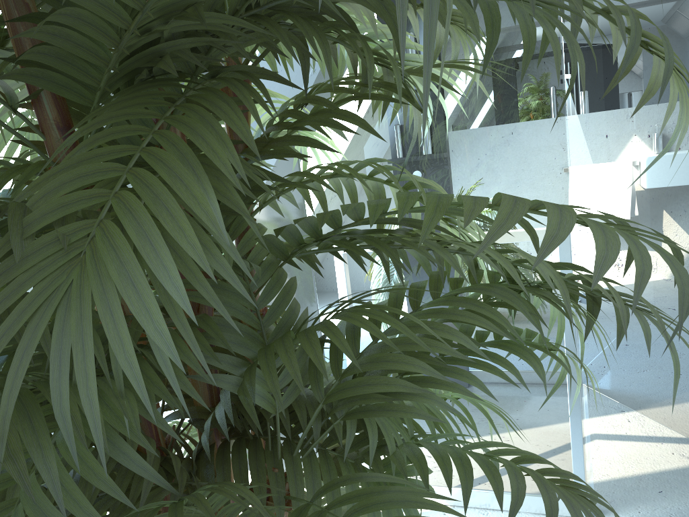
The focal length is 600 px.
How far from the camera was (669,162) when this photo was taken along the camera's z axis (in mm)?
1971

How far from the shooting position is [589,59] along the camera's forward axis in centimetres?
226

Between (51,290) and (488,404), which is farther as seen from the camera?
(488,404)

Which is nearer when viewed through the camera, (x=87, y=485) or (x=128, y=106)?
(x=128, y=106)

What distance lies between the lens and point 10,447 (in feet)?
0.97

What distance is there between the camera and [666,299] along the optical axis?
2076mm

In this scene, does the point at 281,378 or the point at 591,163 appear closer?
the point at 281,378

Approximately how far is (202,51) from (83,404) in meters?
0.33

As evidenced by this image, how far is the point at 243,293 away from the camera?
395 millimetres

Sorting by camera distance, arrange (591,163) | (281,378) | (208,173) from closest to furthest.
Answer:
(208,173)
(281,378)
(591,163)

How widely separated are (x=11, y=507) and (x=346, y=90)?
45cm

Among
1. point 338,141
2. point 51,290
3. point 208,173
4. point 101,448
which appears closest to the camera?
point 101,448

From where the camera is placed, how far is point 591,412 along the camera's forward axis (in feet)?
7.72

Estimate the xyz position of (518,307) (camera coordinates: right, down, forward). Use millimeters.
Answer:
(166, 47, 568)

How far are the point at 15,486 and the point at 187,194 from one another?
1.07 ft

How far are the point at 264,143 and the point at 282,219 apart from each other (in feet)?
4.16

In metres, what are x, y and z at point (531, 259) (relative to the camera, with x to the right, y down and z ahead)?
(0.17, 0.00, 0.55)

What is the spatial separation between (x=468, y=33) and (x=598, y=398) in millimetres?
2224

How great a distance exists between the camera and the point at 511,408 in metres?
1.73

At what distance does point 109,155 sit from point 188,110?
78 mm

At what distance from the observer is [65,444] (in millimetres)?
400

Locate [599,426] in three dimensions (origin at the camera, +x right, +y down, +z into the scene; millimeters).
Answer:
(958, 630, 2238)

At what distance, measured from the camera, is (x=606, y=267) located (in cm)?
30
